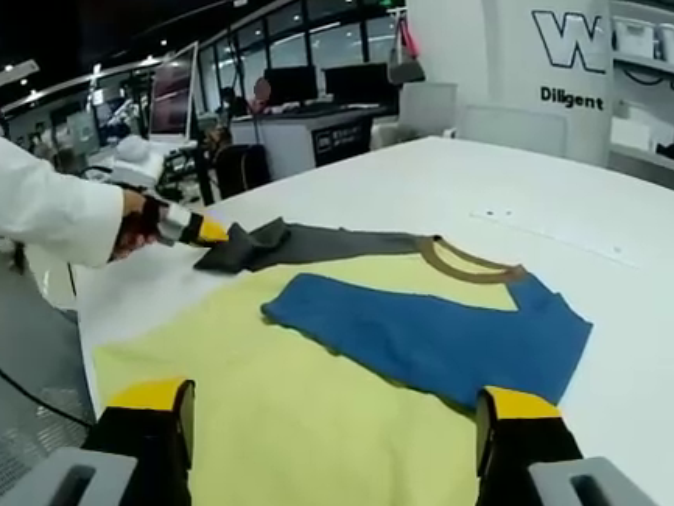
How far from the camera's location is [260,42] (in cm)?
451.2

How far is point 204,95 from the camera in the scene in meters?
5.023

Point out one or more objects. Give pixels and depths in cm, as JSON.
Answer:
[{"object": "tan collar", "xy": [467, 260], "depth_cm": 38.6}, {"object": "garment", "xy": [319, 425], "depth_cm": 21.3}, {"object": "blue panel", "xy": [428, 332], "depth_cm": 28.1}]

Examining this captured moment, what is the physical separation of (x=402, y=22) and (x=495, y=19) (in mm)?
795

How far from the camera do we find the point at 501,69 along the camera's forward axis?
2112 mm

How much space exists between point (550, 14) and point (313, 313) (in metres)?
2.807

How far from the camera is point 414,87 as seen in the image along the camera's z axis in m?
2.260

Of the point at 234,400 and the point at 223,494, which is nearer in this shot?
the point at 223,494

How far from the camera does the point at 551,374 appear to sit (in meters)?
0.213

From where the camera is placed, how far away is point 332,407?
0.743 feet

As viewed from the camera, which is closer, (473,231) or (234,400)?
(234,400)

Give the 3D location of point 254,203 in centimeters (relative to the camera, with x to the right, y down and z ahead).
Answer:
(-16.8, -10.1, 65.0)

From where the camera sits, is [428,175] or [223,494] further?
[428,175]

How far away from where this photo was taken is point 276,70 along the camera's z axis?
2692 mm

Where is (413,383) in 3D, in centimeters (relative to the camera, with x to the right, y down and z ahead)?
(5.9, 10.0, 23.3)

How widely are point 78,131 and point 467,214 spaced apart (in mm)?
5952

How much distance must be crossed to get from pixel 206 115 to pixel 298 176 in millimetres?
5203

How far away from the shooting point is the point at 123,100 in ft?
13.732
